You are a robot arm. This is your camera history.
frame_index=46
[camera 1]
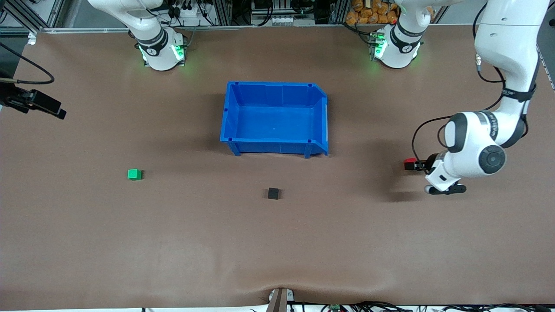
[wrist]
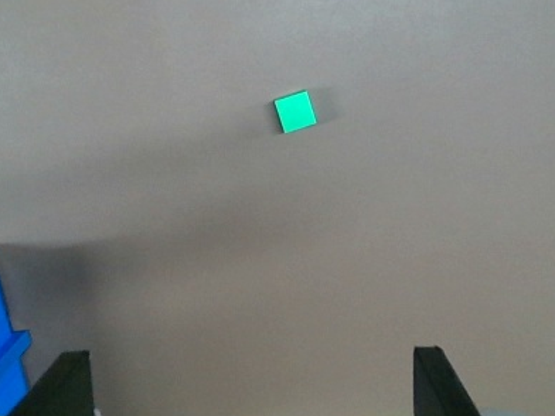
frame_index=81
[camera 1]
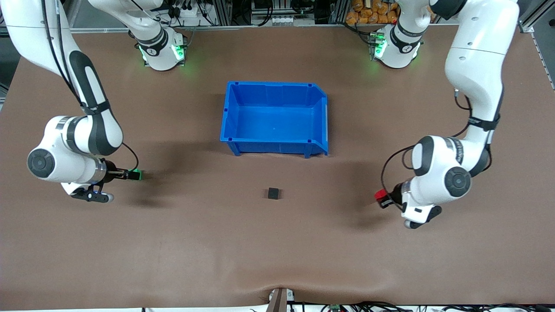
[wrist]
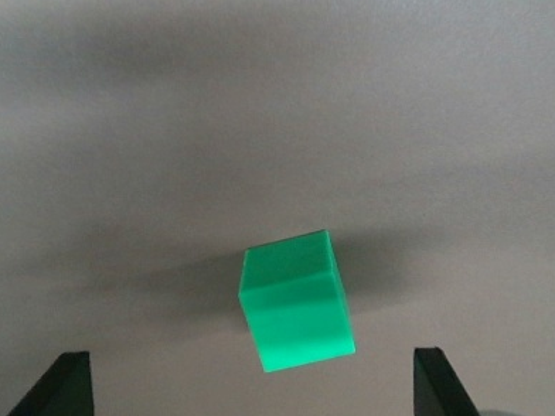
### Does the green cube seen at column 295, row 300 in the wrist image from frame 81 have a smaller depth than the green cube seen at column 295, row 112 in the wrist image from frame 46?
Yes.

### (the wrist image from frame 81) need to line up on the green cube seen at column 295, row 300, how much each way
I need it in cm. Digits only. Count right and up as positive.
+1.3, +0.7

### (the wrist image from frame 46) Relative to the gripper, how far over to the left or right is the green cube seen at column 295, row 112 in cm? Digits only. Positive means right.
+2.1

